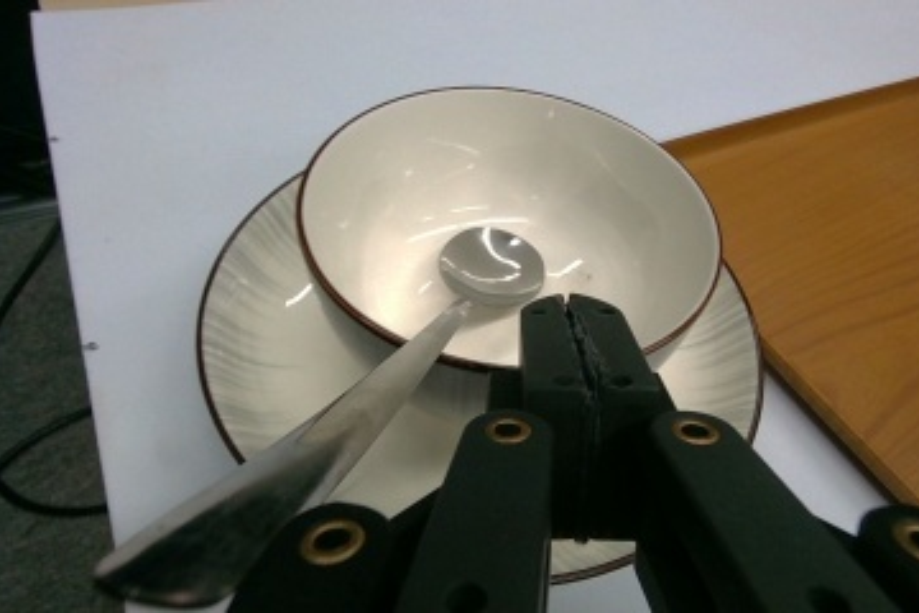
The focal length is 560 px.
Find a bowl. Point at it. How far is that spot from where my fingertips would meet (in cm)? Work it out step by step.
Where the fingertips would meet: pixel (565, 343), depth ≈ 11.4 cm
Bowl: pixel (460, 159), depth ≈ 19.1 cm
Ahead = object depth - fingertip depth = 19.1 - 11.4 = 7.7 cm
Right of the fingertips ≈ -2.9 cm
Down from the fingertips ≈ -5.8 cm
Straight-line distance = √(ahead² + right² + down²) = √(7.7² + (-2.9)² + (-5.8)²) = 10.1 cm
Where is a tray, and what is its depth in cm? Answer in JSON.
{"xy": [884, 187], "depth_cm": 31.5}
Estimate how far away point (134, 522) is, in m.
0.16
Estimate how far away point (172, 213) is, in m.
0.23
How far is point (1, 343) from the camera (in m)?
0.90
